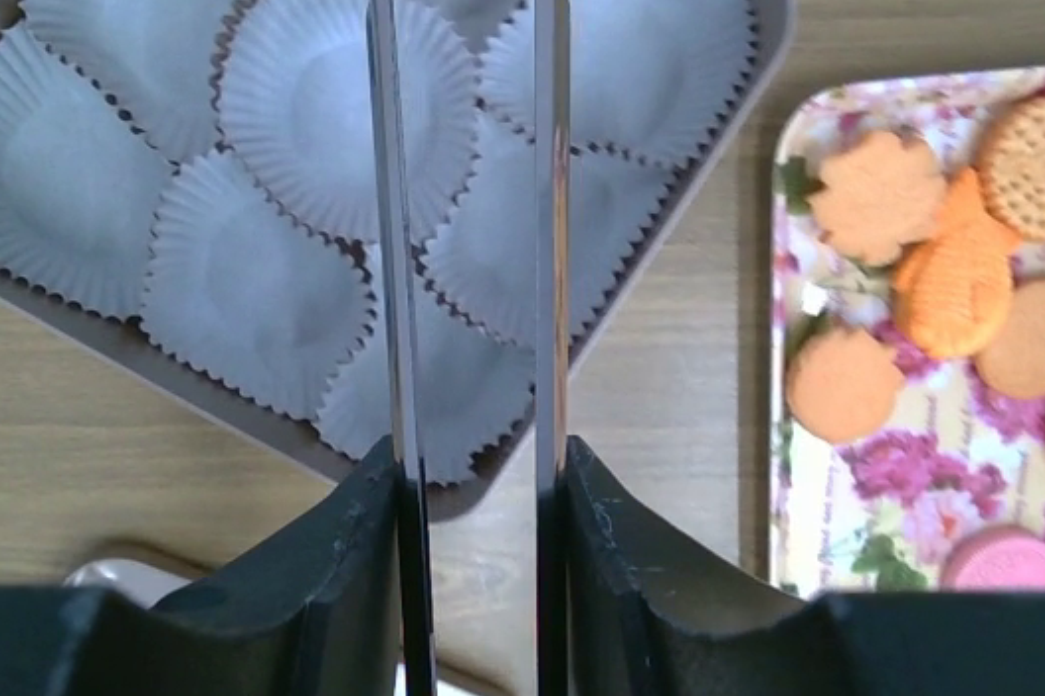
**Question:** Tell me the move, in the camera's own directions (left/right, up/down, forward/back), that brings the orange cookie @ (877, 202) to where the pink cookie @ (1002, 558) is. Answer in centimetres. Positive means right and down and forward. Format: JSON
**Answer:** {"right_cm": 7.0, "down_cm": 12.9, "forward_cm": 4.3}

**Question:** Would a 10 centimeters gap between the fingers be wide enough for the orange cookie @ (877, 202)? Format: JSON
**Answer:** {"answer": true}

